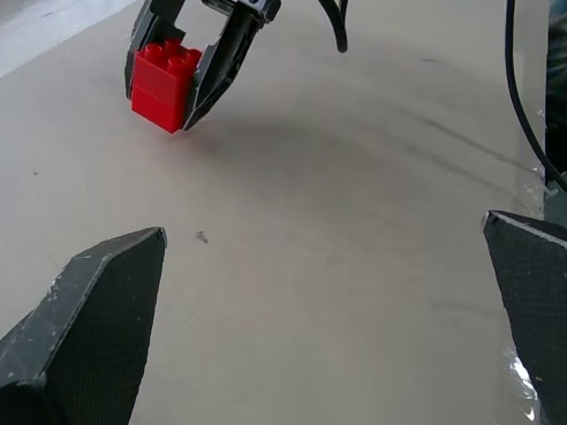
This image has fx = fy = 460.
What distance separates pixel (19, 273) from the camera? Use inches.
It's about 7.9 inches away.

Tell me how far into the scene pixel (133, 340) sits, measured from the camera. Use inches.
It's about 3.2 inches away.

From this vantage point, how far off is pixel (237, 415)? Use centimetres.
I'd say 17.3 centimetres.

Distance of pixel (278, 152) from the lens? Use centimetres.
28.3 centimetres.

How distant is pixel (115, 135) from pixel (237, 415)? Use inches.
Around 7.1 inches.

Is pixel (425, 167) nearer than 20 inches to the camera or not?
yes

